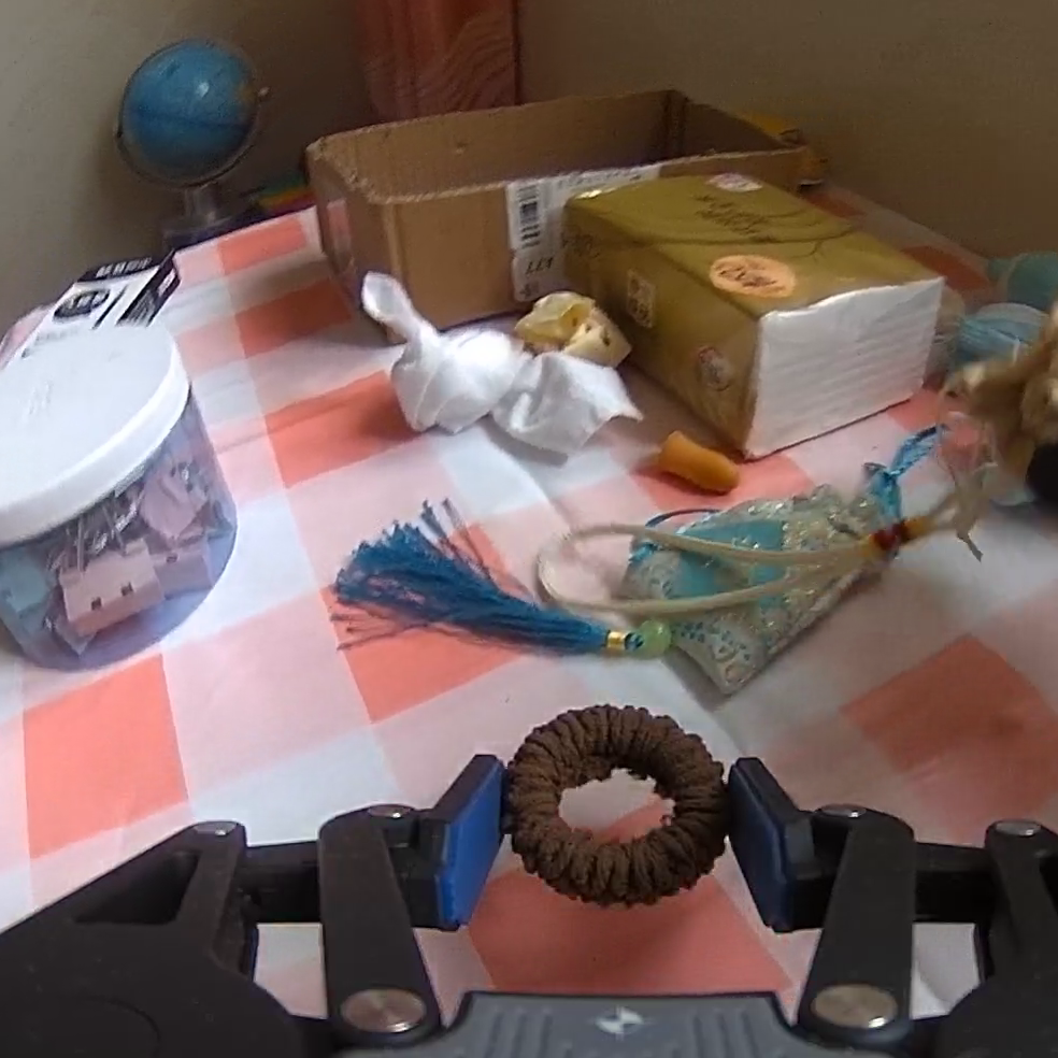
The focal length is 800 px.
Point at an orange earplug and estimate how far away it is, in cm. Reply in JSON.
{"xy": [684, 456], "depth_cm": 26.7}
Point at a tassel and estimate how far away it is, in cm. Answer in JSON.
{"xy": [415, 577], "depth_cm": 24.1}
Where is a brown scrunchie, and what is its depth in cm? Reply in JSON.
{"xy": [588, 743], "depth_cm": 15.4}
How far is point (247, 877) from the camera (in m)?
0.09
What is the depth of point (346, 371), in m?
0.33
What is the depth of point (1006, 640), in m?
0.23
